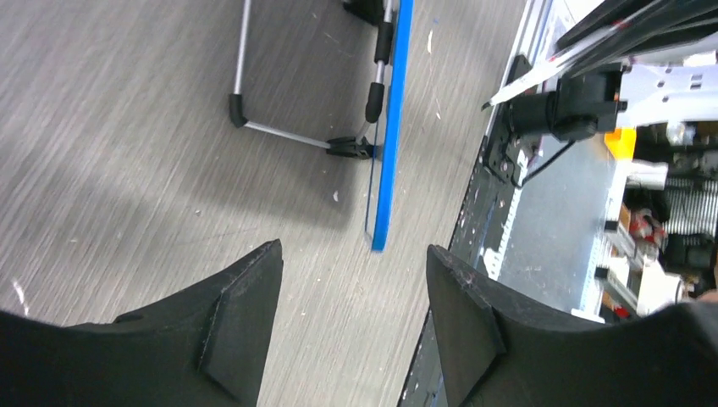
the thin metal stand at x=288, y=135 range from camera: 32 centimeters
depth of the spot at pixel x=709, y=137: 266 centimeters
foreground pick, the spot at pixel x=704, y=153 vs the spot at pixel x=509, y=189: the spot at pixel x=509, y=189
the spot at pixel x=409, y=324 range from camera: 44 centimeters
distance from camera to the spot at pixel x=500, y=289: 9 centimeters
